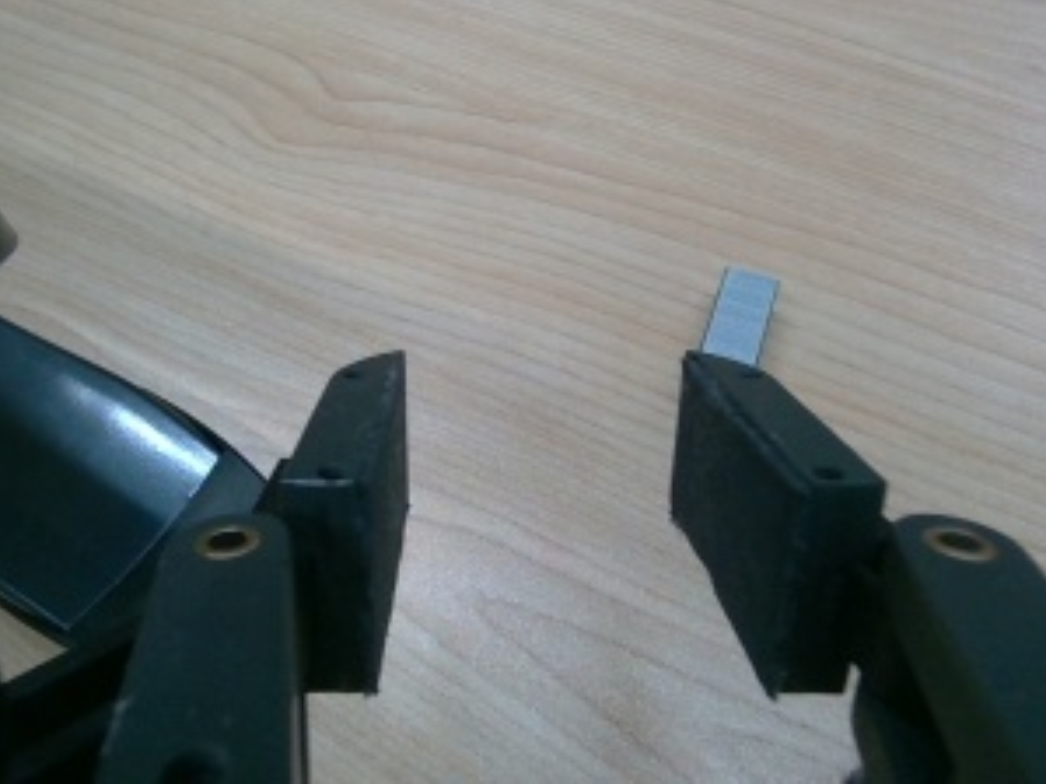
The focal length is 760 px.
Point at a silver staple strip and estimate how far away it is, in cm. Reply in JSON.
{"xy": [732, 337], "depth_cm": 17.1}
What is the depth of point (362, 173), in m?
0.22
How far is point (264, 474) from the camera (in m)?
0.17
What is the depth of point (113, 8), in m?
0.28
